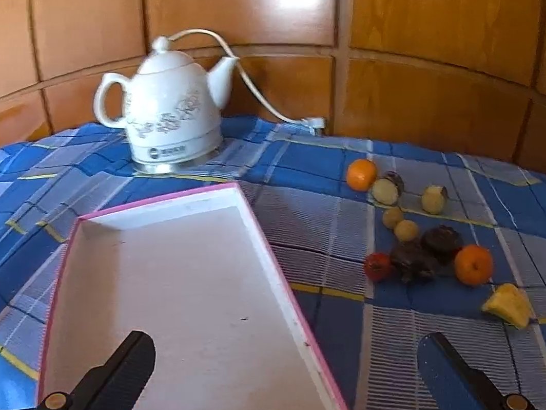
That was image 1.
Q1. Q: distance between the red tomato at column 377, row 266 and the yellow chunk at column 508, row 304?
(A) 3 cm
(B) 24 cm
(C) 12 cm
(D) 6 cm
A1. C

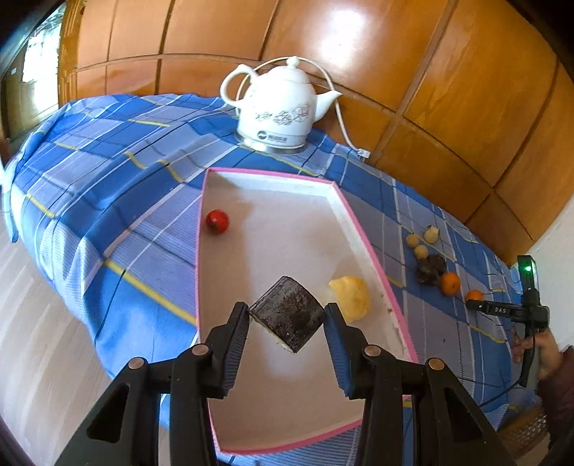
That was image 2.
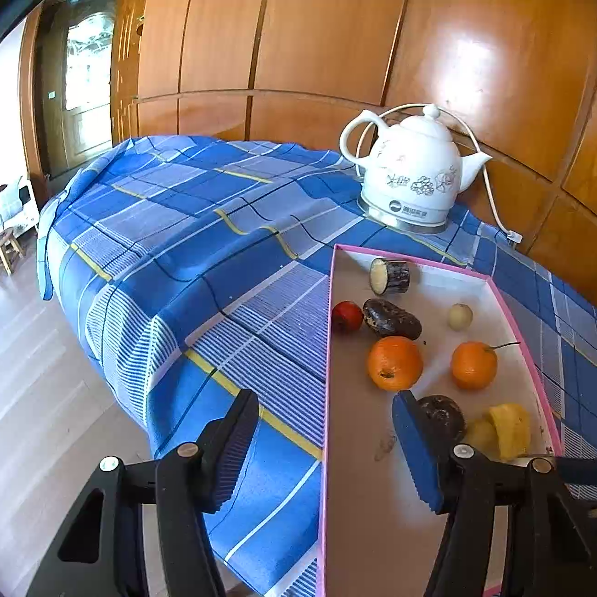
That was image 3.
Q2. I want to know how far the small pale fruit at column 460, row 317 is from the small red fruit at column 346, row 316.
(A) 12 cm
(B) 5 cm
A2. A

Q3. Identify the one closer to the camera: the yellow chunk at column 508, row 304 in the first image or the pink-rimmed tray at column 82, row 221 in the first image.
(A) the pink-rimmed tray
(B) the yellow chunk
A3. B

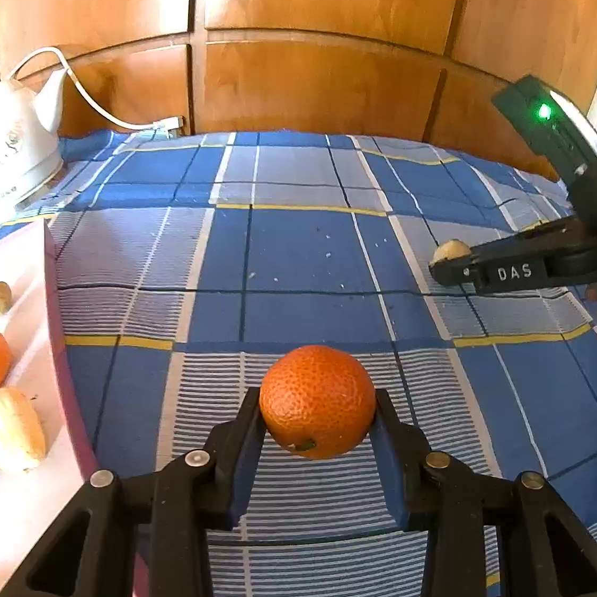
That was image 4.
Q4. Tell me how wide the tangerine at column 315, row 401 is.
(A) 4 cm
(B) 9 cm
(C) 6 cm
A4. A

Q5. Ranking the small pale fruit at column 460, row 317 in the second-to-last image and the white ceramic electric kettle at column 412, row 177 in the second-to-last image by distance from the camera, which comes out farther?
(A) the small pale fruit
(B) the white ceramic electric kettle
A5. B

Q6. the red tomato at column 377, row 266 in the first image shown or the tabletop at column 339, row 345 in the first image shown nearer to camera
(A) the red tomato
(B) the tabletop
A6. B

